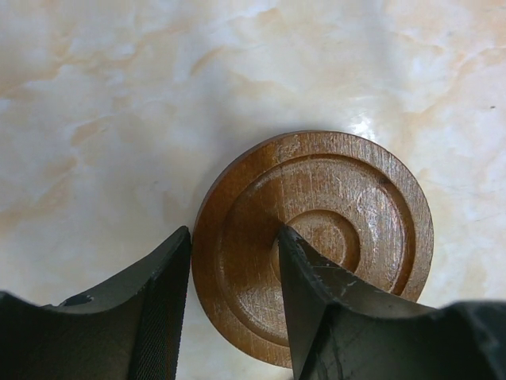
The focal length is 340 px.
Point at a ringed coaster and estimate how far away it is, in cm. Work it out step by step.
Location: (353, 207)
Opposite edges: (198, 297), (415, 180)
Size in pixels = √((415 − 198)² + (297 − 180)²) = 247 px
Real size ≈ 10.6 cm
Depth = focal length × real size ÷ size in pixels = 340 × 10.6 ÷ 247 = 14.6 cm
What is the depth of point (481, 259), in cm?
17.1
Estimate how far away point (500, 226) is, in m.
0.169
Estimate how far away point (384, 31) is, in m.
0.147
